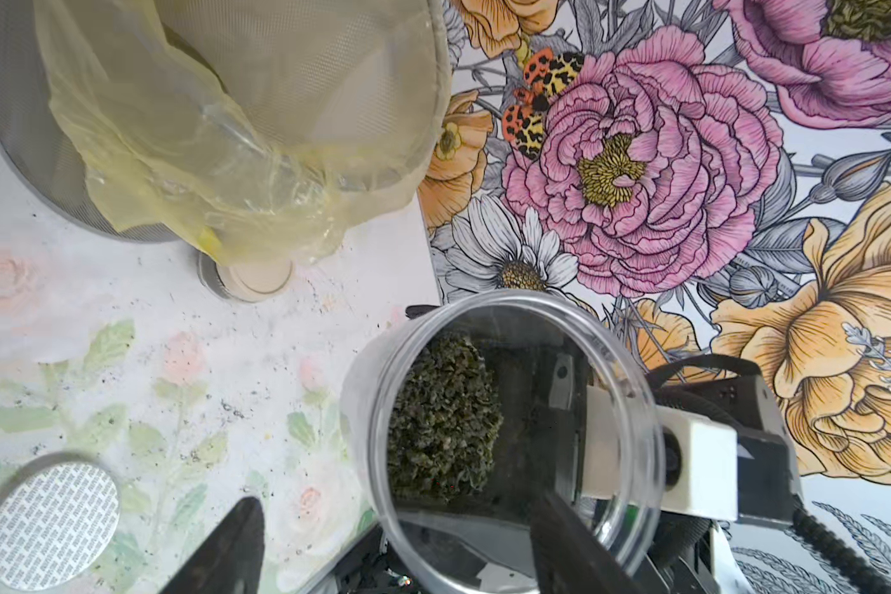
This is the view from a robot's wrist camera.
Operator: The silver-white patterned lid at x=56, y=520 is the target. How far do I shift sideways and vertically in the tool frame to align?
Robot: Go 266 millimeters to the left and 213 millimeters down.
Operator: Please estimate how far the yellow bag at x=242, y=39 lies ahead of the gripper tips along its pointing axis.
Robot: I'd say 408 millimeters.
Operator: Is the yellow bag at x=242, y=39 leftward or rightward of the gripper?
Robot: Left, judging by the image.
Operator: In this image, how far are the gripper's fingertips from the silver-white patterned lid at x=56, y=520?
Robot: 372 millimeters.
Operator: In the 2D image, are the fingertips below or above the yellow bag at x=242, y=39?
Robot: In the 2D image, the fingertips are below the yellow bag at x=242, y=39.
